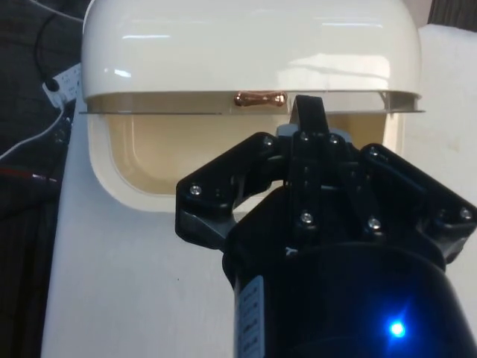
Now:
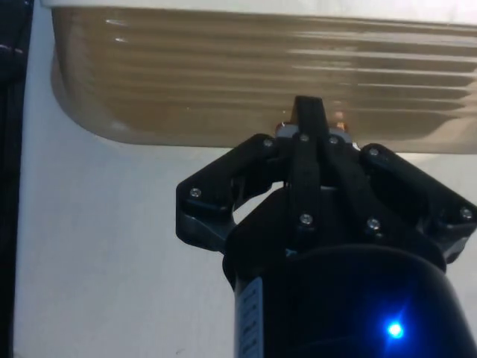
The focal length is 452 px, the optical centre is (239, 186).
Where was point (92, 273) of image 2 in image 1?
[106, 340]
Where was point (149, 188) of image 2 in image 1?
[156, 258]
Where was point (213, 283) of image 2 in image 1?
[212, 347]
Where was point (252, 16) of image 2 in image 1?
[207, 93]
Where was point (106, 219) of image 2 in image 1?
[120, 288]
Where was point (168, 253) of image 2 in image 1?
[172, 318]
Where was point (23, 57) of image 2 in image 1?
[56, 185]
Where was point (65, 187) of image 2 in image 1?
[88, 261]
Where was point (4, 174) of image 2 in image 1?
[30, 288]
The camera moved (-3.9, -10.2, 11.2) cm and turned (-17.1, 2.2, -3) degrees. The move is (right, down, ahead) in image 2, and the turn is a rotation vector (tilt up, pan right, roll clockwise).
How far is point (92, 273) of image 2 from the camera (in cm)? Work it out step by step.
In image 1: (106, 340)
Lens distortion: small
With the camera's turn undone = (106, 340) rotated by (17.1, -2.2, 3) degrees = (90, 193)
Disparity in y = 193 − 273 = -80 px
Pixels from centre = 193 − 186 = 7 px
Depth = (focal length × move down − pixels from centre × move ahead) / disparity = (452 × (-10.2) − 7 × 11.2) / (-80) = (-4610.4 − 78.4) / (-80) = -4688.8 / (-80) = 58.6 cm
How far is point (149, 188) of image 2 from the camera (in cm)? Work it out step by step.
In image 1: (156, 258)
Lens distortion: small
With the camera's turn undone = (156, 258) rotated by (17.1, -2.2, 3) degrees = (138, 117)
Disparity in y = 117 − 188 = -71 px
Pixels from centre = 117 − 186 = -69 px
Depth = (focal length × move down − pixels from centre × move ahead) / disparity = (452 × (-10.2) − (-69) × 11.2) / (-71) = (-4610.4 − (-772.8)) / (-71) = -3837.6 / (-71) = 54.1 cm
